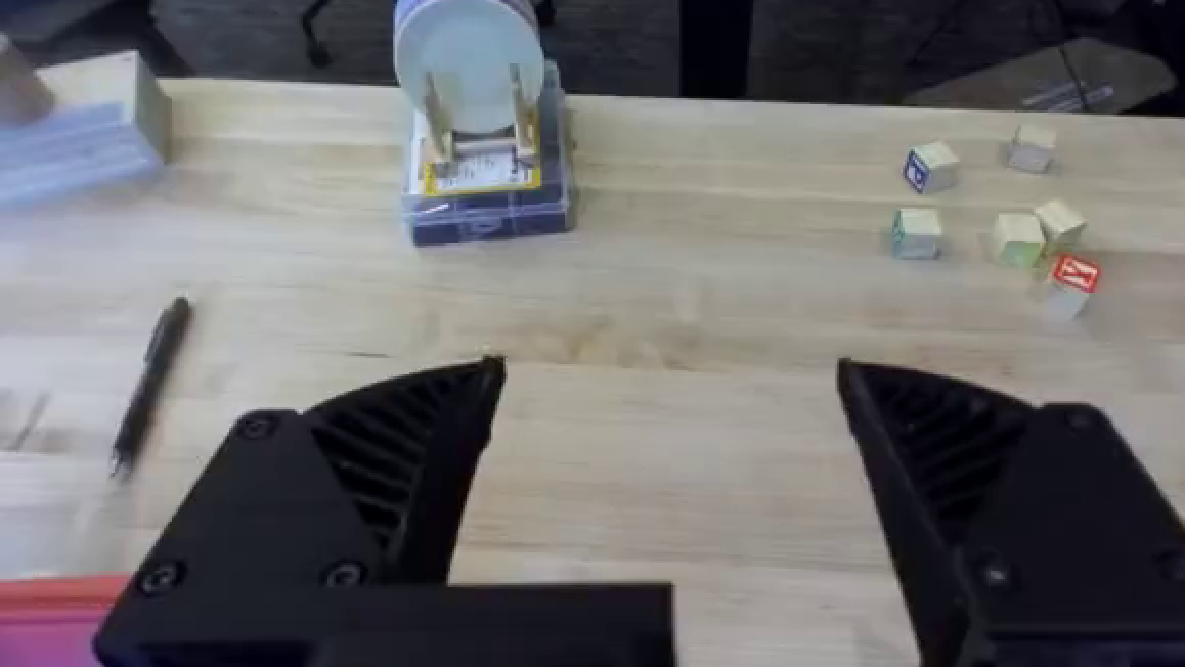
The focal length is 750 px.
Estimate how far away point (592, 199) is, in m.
0.645
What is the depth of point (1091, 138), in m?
0.695
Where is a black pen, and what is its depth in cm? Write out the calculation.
Location: (166, 340)
Endpoints: (115, 474), (182, 297)
Span in the image = sqrt((182 - 115)^2 + (474 - 297)^2) = 189 px
Real span ≈ 13.8 cm
Depth = focal length * real span / span in the image = 750 * 13.8 / 189 = 54.8 cm
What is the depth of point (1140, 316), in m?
0.568
